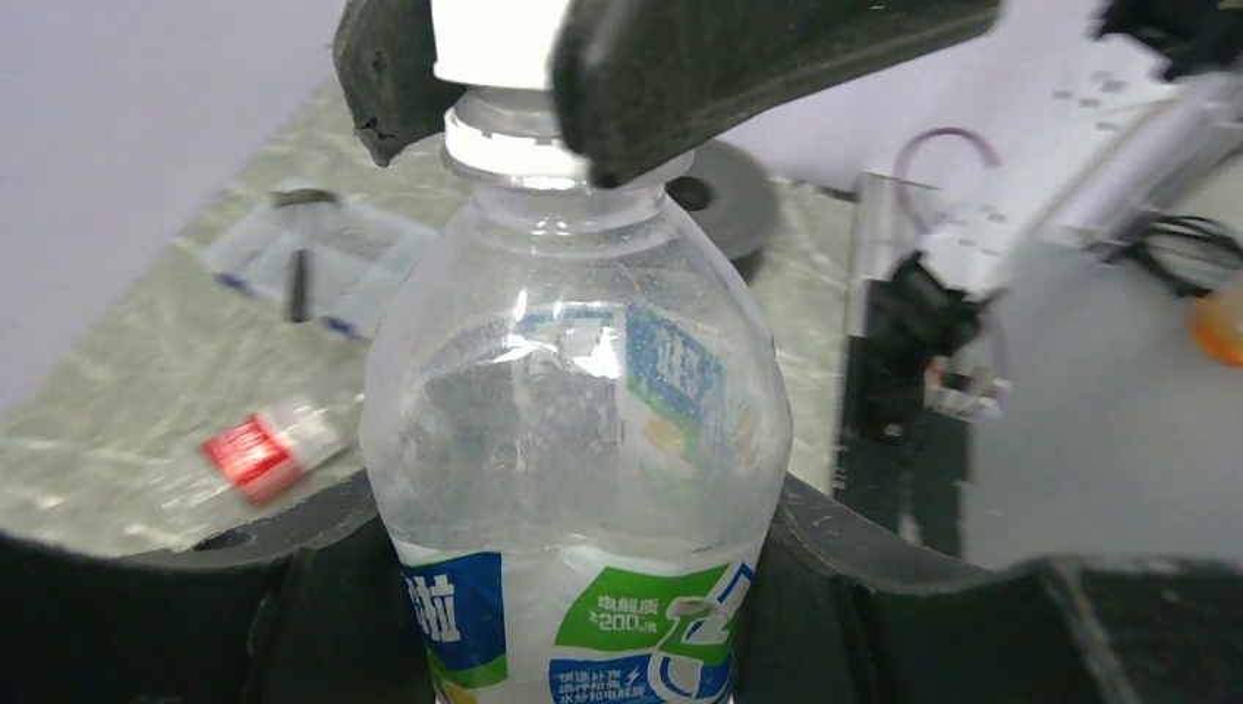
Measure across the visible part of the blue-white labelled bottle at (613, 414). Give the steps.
True size ≈ 5.8 cm
Opposite edges: (366, 385), (790, 436)
Apparent size = √((790 − 366)² + (436 − 385)²) = 427 px
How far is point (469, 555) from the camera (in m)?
0.08
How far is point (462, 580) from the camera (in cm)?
8.3
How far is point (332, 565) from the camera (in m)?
0.07
